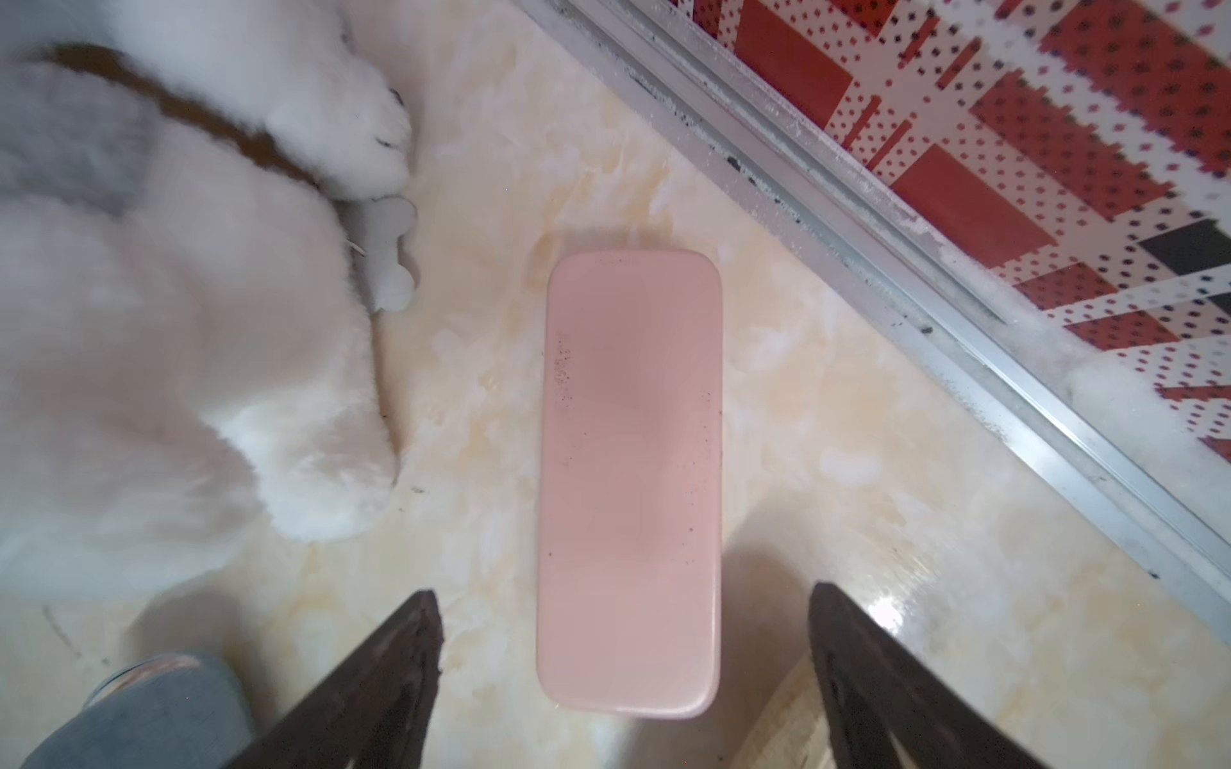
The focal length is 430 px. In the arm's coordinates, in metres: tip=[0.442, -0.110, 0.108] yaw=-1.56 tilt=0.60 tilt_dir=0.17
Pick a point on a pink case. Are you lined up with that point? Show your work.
Pink case: at (631, 465)
Where the gripper would land, going straight down: (639, 548)
Offset right in the image ≈ -0.003 m
Offset up in the image ≈ 0.029 m
Image right, in the arm's axes = (cos(yaw), sin(yaw)) = (cos(-1.56), sin(-1.56)) = (0.011, -1.000)
Image up, in the arm's axes = (-sin(yaw), cos(yaw)) = (1.000, 0.011)
Move = offset right × image right + offset up × image up = -0.003 × (0.011, -1.000) + 0.029 × (1.000, 0.011) = (0.029, 0.003) m
Target = tip + move = (0.442, -0.110) + (0.029, 0.003) = (0.471, -0.107) m
Length of the move = √(0.029² + 0.003²) = 0.029 m
Lined up (within 0.02 m)? 0.029 ≥ 0.02, so no
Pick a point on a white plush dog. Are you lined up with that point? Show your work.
White plush dog: at (167, 366)
Where the gripper would land, going straight down: (639, 548)
Offset right in the image ≈ -0.117 m
Offset up in the image ≈ 0.054 m
Image right, in the arm's axes = (cos(yaw), sin(yaw)) = (cos(-1.56), sin(-1.56)) = (0.011, -1.000)
Image up, in the arm's axes = (-sin(yaw), cos(yaw)) = (1.000, 0.011)
Move = offset right × image right + offset up × image up = -0.117 × (0.011, -1.000) + 0.054 × (1.000, 0.011) = (0.053, 0.118) m
Target = tip + move = (0.442, -0.110) + (0.053, 0.118) = (0.495, 0.008) m
Length of the move = √(0.053² + 0.118²) = 0.129 m
Lined up (within 0.02 m)? 0.129 ≥ 0.02, so no
